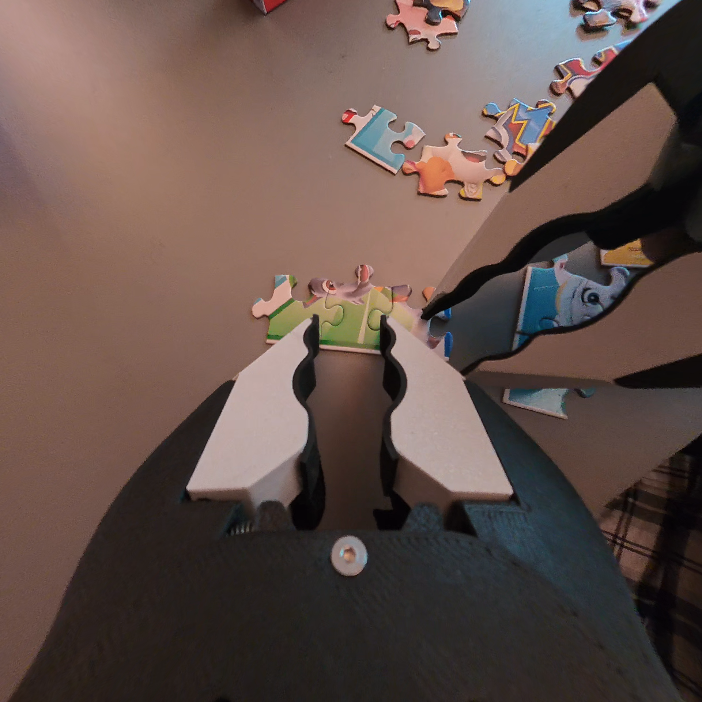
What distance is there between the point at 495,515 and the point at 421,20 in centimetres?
28.4

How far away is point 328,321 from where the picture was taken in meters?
0.163

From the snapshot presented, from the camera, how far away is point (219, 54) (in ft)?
0.643

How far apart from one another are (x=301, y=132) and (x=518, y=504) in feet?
0.720

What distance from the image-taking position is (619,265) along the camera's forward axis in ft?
0.531

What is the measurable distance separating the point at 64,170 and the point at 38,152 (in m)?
0.024

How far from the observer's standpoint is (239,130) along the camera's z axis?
18.6cm

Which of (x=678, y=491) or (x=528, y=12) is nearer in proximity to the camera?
(x=528, y=12)

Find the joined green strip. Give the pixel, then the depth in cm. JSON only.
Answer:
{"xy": [342, 323], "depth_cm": 16.2}

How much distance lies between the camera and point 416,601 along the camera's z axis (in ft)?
0.145

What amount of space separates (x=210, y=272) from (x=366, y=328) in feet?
0.314

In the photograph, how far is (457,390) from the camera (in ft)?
0.293

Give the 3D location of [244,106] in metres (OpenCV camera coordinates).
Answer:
(-0.068, -0.157, 0.189)

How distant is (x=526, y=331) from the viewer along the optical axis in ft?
0.516

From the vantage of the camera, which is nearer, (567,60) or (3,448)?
(3,448)

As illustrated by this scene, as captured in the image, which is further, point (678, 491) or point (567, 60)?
point (678, 491)

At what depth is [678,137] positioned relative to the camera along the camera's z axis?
7.9cm

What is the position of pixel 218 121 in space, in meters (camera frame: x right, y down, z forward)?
(-0.084, -0.146, 0.188)
